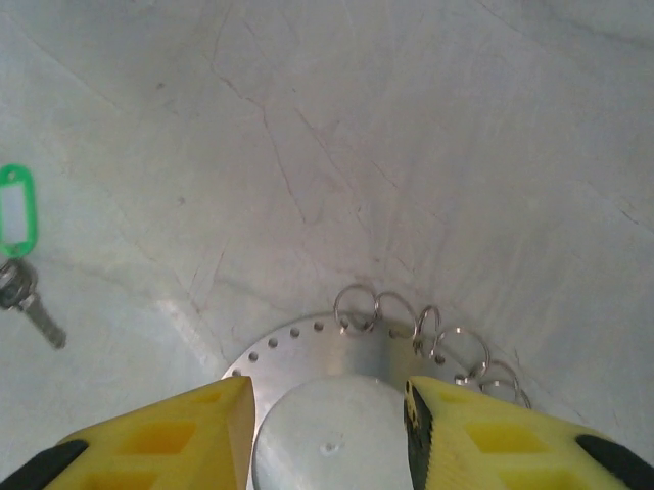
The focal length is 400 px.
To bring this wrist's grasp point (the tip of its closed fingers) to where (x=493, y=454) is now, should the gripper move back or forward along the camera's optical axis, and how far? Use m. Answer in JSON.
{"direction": "back", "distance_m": 0.034}

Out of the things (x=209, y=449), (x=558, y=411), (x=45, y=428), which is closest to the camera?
(x=209, y=449)

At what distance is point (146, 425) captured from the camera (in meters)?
0.070

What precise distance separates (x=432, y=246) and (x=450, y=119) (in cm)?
5.9

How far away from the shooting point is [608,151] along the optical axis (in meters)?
0.176

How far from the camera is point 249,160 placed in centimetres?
19.4

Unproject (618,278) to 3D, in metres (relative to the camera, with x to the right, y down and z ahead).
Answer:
(0.129, 0.014, 0.172)

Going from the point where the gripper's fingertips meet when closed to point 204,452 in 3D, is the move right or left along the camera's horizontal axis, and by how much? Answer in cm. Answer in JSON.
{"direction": "left", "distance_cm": 1.9}

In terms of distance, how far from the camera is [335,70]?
19.2cm

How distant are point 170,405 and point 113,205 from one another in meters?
0.156

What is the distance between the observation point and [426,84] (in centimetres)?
18.7

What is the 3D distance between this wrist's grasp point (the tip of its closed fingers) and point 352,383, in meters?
0.095

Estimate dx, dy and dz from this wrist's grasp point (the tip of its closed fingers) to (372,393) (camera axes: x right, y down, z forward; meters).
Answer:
(0.021, 0.032, 0.089)

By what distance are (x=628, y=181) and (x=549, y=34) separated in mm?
75

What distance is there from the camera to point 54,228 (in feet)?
0.669

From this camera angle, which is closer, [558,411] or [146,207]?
[558,411]

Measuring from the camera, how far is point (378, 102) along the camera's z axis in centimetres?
18.9

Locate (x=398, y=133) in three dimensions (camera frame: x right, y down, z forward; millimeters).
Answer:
(35, -53, 187)

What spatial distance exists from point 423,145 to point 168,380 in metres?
0.165

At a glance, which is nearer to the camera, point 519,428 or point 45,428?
point 519,428

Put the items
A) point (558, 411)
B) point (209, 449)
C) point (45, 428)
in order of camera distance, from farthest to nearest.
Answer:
point (45, 428), point (558, 411), point (209, 449)

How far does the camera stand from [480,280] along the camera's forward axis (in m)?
0.179

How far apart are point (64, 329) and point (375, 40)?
0.686 feet

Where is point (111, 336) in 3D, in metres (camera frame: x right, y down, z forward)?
(-0.104, 0.045, 0.197)

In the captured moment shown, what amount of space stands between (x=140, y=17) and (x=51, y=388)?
0.194 m

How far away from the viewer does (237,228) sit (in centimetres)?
19.3

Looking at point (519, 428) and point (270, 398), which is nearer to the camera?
point (519, 428)
